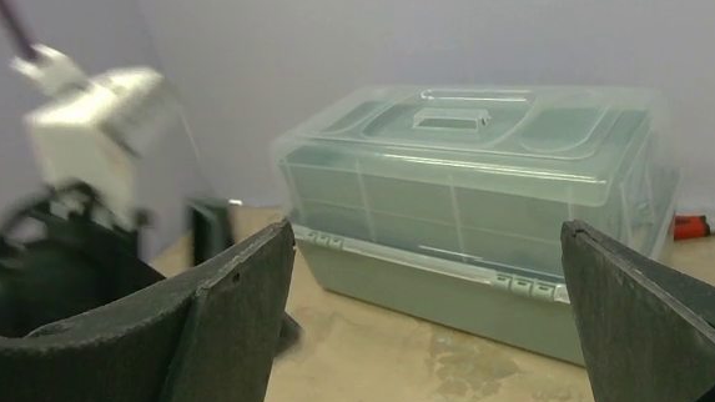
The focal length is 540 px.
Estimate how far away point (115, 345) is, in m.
0.066
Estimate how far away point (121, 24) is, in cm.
86.6
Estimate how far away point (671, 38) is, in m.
0.634
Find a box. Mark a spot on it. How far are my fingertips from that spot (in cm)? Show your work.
Where the fingertips would meet: pixel (427, 221), depth: about 14.8 cm
Box: pixel (441, 176), depth: about 49.2 cm
Ahead = object depth - fingertip depth = 49.2 - 14.8 = 34.4 cm
Right of the fingertips: about 0.8 cm
Down from the fingertips: about 2.1 cm
Total distance = sqrt(ahead^2 + right^2 + down^2) = sqrt(34.4^2 + 0.8^2 + 2.1^2) = 34.5 cm
